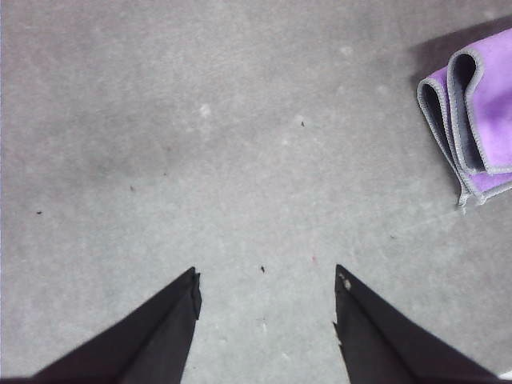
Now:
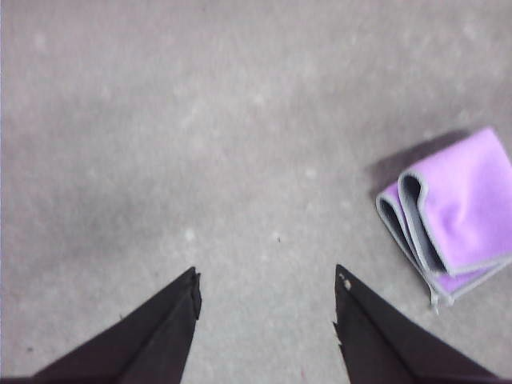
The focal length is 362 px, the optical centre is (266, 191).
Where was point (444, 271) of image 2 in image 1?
[481, 169]
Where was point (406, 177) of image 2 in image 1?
[460, 57]
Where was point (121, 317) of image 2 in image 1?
[134, 189]
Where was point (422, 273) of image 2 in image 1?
[456, 169]
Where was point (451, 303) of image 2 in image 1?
[481, 203]
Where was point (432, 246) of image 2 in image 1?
[473, 141]
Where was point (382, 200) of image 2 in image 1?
[425, 85]
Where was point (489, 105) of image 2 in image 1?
out of view
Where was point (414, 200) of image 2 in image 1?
[463, 87]
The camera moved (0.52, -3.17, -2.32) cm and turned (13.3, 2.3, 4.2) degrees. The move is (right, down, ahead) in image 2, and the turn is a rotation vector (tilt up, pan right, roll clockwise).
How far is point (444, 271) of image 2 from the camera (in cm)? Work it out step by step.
Match in image 1: (481, 169)
Lens distortion: small
Corrected for the turn = (481, 169) rotated by (-13.3, -2.3, -4.2) degrees = (464, 238)
Parallax in y = 238 - 271 = -33 px
Pixels from centre = 238 - 191 = 47 px
Depth = (focal length × move down - pixels from centre × move ahead) / parallax = (362 × (-3.17) - 47 × (-2.32)) / (-33) = (-1147.54 - (-109.04)) / (-33) = -1038.5 / (-33) = 31.5 cm
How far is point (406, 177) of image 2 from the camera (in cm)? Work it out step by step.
Match in image 1: (460, 57)
Lens distortion: small
Corrected for the turn = (460, 57) rotated by (-13.3, -2.3, -4.2) degrees = (425, 136)
Parallax in y = 136 - 177 = -41 px
Pixels from centre = 136 - 191 = -55 px
Depth = (focal length × move down - pixels from centre × move ahead) / parallax = (362 × (-3.17) - (-55) × (-2.32)) / (-41) = (-1147.54 - 127.6) / (-41) = -1275.14 / (-41) = 31.1 cm
